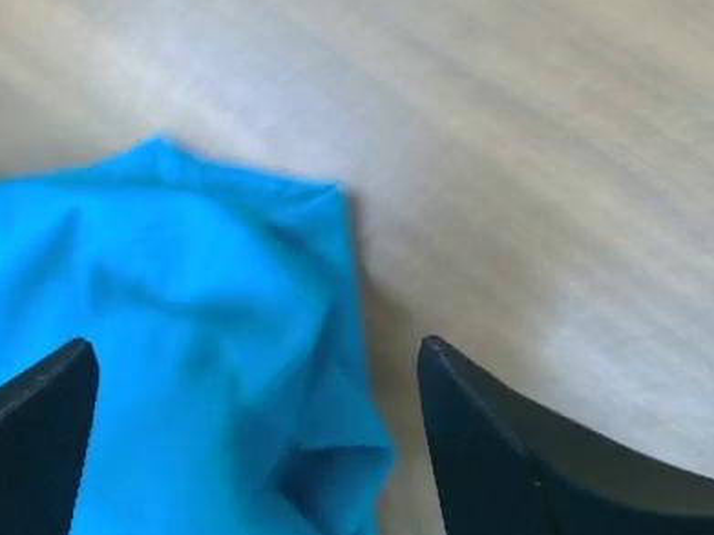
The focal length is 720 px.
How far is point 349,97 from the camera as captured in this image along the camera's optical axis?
0.207 m

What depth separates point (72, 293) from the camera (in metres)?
0.204

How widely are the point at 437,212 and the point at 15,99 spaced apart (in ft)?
0.462

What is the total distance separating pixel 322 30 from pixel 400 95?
3.0 cm

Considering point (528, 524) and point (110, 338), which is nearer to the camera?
point (528, 524)

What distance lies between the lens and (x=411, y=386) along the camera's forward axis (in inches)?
8.20

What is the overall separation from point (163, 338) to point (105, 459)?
42 millimetres

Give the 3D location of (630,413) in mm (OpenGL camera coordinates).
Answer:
(73, -39, -200)

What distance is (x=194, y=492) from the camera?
0.659 feet

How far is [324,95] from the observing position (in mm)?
208

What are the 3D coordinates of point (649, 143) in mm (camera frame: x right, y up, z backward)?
(76, 33, -196)

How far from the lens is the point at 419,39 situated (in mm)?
204

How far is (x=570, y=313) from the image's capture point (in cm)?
20.1

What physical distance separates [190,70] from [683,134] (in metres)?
0.139

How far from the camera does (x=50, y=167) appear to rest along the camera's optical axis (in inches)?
8.76

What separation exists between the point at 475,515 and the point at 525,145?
0.385 ft

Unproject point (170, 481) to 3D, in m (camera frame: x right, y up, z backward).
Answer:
(-0.054, -0.061, -0.202)

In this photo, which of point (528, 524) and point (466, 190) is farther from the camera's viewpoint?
point (466, 190)

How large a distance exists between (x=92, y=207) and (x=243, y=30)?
69 millimetres

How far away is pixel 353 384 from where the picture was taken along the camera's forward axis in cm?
20.2

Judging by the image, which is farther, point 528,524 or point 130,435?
point 130,435
